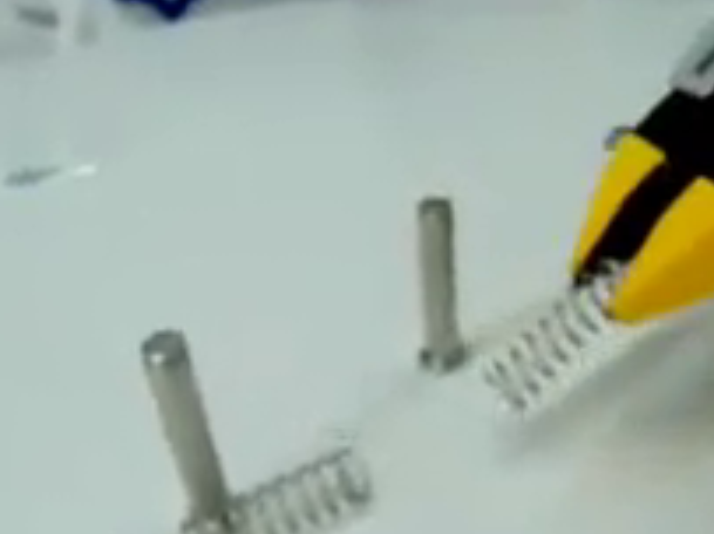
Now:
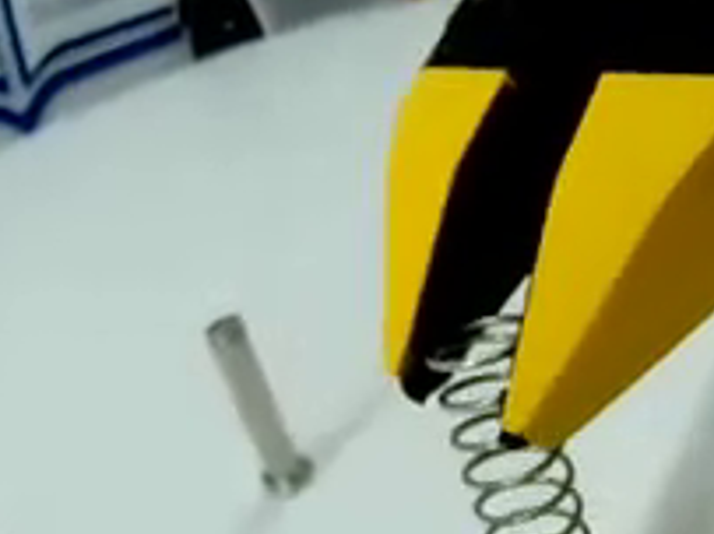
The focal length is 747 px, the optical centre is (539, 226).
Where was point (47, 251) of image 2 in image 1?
[207, 123]
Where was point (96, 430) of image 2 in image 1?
[252, 283]
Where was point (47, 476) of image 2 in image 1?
[196, 312]
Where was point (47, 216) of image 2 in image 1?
[207, 93]
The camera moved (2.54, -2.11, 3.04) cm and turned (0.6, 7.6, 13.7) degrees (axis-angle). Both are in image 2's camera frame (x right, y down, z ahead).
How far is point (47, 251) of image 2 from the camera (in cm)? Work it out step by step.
Same point in image 1: (207, 123)
Lens distortion: too large to triangulate
Depth by eye ≈ 44.7 cm
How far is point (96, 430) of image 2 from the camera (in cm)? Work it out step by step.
Same point in image 1: (252, 283)
Lens distortion: too large to triangulate
Depth by eye ≈ 25.1 cm
